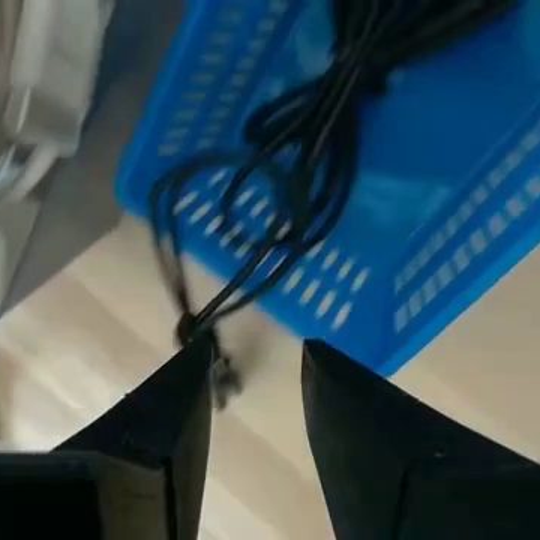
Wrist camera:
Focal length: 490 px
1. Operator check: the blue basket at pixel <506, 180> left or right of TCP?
Right.
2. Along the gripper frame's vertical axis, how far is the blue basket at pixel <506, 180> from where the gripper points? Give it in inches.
Up 1.2 inches.
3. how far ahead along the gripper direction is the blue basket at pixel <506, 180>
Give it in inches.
2.2 inches.
